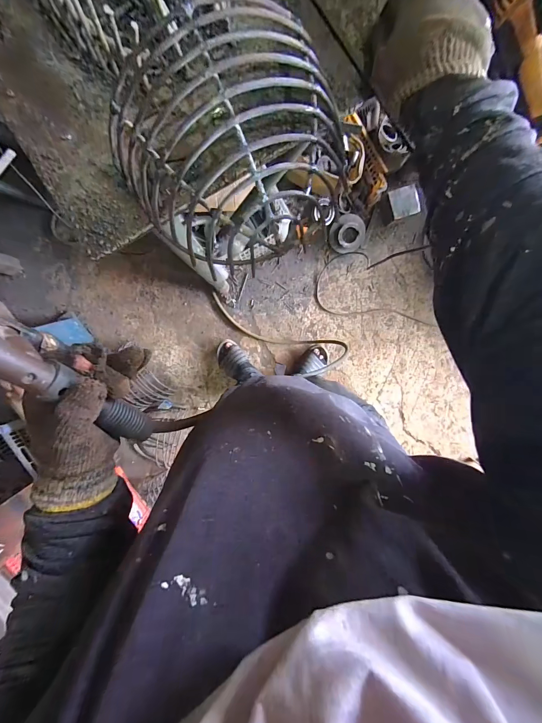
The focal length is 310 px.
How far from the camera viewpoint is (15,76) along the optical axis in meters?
0.344

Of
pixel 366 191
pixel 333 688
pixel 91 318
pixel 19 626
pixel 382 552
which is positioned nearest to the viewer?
pixel 333 688

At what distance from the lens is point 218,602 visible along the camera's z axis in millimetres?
181

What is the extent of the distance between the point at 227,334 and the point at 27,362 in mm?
1031

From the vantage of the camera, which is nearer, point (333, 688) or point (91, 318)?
point (333, 688)

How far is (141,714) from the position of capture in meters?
0.140

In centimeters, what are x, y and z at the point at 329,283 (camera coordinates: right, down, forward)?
(22.9, -30.8, 124.3)

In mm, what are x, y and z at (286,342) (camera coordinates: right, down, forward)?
(64, -76, 1268)

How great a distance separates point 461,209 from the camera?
0.262m

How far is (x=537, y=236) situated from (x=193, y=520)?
0.999 ft

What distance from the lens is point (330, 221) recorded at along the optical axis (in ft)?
3.730

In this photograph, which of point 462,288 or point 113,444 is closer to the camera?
point 462,288

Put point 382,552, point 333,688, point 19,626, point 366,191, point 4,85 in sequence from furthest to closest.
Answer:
point 366,191 → point 4,85 → point 19,626 → point 382,552 → point 333,688

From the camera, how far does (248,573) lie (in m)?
0.196

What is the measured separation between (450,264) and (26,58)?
0.495m

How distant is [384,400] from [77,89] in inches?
49.22

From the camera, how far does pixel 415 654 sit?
116 mm

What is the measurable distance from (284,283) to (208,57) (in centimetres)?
98.8

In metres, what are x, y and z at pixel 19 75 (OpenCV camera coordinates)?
(-0.275, -0.313, 0.344)

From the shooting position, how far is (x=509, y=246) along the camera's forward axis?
0.745 ft

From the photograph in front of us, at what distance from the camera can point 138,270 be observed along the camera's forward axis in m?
1.220

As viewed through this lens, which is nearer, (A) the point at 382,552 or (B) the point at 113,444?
(A) the point at 382,552

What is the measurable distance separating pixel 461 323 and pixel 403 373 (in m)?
1.079
